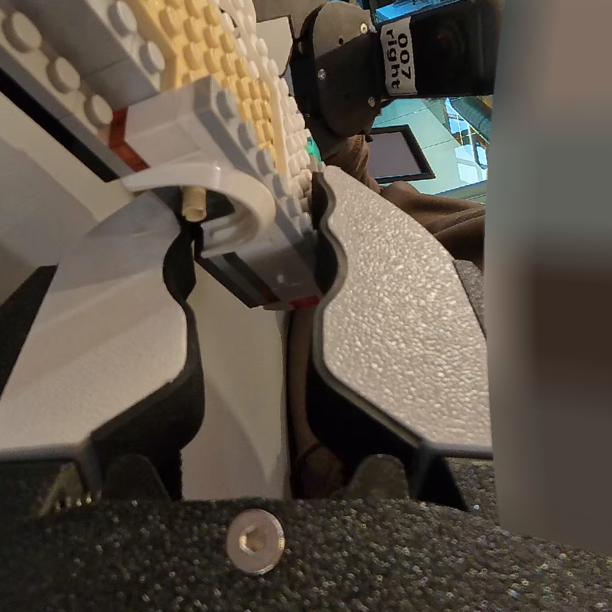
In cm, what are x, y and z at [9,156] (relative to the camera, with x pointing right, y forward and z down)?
(-8.6, 12.7, -4.3)

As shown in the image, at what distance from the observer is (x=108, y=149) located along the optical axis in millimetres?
70

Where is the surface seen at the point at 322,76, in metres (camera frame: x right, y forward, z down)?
(0.009, 0.237, -0.121)

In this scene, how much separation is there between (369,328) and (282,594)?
0.134 ft

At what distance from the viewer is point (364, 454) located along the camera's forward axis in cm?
7.7

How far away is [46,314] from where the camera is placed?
80 millimetres

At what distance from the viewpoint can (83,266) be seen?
8.9cm

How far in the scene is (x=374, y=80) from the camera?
0.868 ft

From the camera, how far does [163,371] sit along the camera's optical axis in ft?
0.241

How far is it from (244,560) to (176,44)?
7.4cm

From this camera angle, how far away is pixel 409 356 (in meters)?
0.079

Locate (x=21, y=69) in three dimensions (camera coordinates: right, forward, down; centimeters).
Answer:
(-3.7, 5.5, -3.1)

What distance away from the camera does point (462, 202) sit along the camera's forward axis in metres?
0.505

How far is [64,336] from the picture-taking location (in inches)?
3.03
